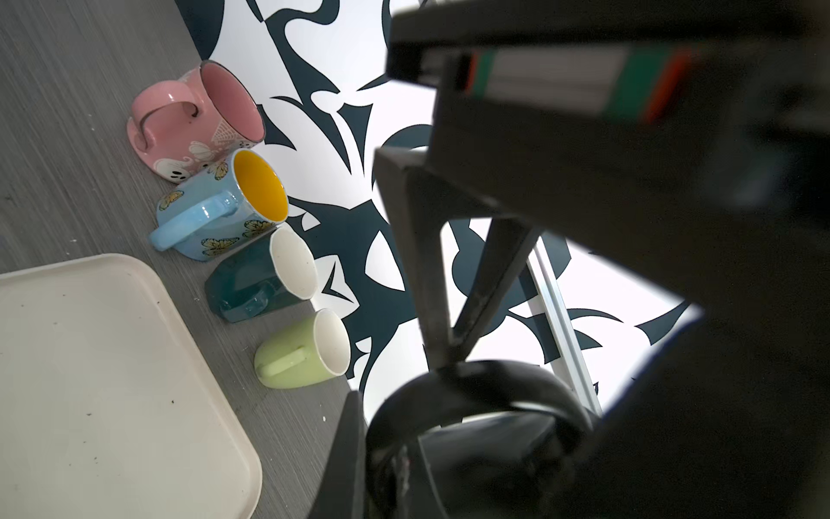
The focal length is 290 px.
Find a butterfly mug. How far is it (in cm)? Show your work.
Pixel: (229, 202)
Edge pixels: (154, 246), (277, 176)
Apparent size = sqrt((277 - 154)^2 + (246 - 176)^2) = 142 px
Actual size: about 14.6 cm
Distance = focal length * actual size / apparent size = 290 * 14.6 / 142 = 29.8 cm
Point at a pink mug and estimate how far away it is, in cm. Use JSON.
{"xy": [197, 116], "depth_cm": 29.5}
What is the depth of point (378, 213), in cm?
54.4
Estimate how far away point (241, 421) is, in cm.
33.2
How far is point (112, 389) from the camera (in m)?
0.23
